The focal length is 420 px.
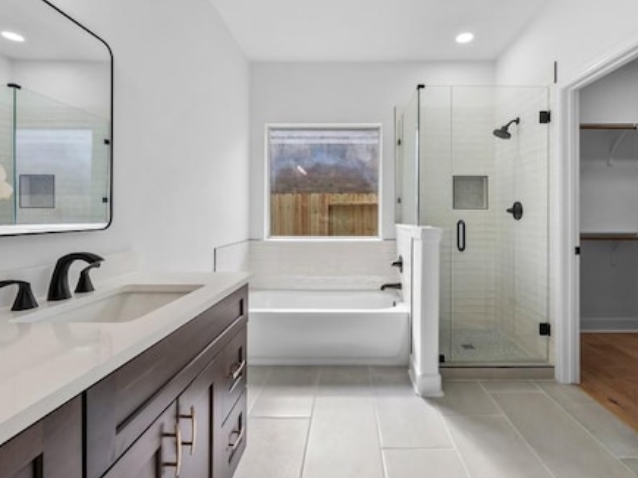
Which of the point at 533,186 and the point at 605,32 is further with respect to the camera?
the point at 533,186

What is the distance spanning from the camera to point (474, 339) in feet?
10.3

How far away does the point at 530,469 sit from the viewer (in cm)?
188

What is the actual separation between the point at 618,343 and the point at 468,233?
5.80 feet

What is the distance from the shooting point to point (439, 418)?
93.0 inches

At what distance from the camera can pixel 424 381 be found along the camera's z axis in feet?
8.73

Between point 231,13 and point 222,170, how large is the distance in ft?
3.82

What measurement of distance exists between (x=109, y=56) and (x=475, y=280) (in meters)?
2.71

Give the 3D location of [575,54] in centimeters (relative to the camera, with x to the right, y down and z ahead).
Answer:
(160, -114, 241)

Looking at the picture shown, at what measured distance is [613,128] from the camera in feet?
10.5

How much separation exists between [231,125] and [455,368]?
8.41ft

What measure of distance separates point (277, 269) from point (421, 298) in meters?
1.68

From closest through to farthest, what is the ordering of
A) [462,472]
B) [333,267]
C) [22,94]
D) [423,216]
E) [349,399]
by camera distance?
[22,94] < [462,472] < [349,399] < [423,216] < [333,267]

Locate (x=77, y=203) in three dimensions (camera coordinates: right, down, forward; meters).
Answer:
(-0.86, -0.13, 1.57)

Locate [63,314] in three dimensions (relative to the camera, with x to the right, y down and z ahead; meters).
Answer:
(-0.76, 0.22, 1.34)

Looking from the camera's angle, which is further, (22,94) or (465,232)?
(465,232)

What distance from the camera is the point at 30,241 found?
1.38 metres

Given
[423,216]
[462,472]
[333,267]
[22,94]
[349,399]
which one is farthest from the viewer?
[333,267]

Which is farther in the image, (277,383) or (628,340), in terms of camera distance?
(628,340)

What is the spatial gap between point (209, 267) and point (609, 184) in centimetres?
354

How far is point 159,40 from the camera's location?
215 cm

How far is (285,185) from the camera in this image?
13.9 feet

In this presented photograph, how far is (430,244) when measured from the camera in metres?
2.68
